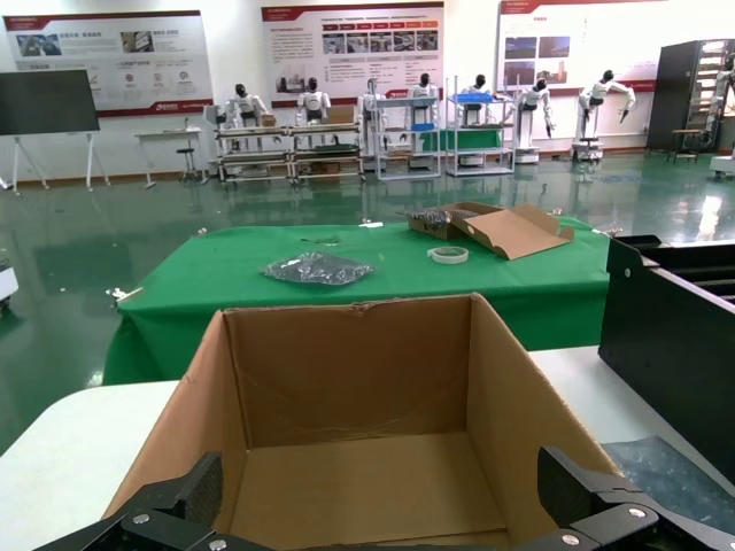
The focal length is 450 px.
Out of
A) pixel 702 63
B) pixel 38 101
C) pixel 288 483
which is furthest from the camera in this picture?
pixel 702 63

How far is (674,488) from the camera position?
0.397 meters

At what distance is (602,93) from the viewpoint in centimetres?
666.2

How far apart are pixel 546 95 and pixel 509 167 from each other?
3.851 ft

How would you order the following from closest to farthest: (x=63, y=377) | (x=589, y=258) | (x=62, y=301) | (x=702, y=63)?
(x=589, y=258) < (x=63, y=377) < (x=62, y=301) < (x=702, y=63)

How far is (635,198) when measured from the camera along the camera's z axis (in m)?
4.698

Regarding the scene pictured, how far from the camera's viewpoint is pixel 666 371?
471 millimetres

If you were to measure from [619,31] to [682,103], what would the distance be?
1490 millimetres

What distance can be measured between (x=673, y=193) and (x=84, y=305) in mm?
5628

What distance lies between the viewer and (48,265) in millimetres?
3739

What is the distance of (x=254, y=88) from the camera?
6.900m

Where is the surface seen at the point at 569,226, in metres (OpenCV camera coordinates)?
(0.545, -0.124, 1.196)

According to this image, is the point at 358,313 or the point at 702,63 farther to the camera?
the point at 702,63

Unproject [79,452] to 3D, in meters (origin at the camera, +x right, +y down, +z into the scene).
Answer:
(-0.301, 0.190, 0.472)

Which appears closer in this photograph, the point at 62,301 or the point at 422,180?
the point at 62,301

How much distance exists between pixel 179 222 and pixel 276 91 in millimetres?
3305

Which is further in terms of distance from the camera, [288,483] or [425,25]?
[425,25]

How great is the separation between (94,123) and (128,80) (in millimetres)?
952

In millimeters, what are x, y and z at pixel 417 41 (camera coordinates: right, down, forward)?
(840, -3663, 7088)

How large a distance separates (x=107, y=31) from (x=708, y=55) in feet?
27.317

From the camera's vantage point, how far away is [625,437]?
1.502 ft

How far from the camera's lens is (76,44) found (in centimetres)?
614.0

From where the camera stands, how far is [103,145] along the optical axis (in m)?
6.559
